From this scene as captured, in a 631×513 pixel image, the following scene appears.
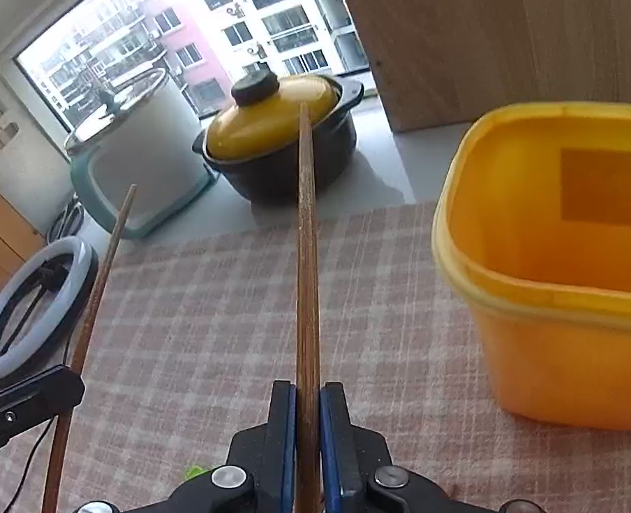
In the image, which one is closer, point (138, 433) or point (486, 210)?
point (486, 210)

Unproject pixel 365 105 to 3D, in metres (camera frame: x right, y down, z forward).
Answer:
(0.066, -0.199, 0.538)

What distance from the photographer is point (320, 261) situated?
374mm

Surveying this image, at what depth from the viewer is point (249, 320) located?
359 mm

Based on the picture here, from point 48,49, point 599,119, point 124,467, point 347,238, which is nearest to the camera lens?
point 599,119

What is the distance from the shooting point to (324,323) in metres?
0.326

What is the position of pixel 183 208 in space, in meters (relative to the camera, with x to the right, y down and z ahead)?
(-0.170, -0.063, 0.537)

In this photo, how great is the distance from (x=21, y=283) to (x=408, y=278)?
606 millimetres

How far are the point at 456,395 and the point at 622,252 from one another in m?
0.136

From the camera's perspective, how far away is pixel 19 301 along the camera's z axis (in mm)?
578

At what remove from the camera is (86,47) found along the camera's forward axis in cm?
58.2

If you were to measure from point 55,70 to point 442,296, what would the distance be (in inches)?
29.19

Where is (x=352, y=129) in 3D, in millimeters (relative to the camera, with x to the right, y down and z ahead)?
(40, -133, 437)

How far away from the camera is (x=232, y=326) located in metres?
0.361

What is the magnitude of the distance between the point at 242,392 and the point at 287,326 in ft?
0.210

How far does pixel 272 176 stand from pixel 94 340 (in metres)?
0.267

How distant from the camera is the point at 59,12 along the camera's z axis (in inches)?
19.75

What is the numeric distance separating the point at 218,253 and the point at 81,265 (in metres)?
0.215

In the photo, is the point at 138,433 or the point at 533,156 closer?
the point at 533,156

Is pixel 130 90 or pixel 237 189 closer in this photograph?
pixel 237 189

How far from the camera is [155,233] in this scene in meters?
0.526

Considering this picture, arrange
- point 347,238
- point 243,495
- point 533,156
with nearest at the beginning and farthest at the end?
1. point 243,495
2. point 533,156
3. point 347,238

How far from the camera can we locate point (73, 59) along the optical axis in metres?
0.601
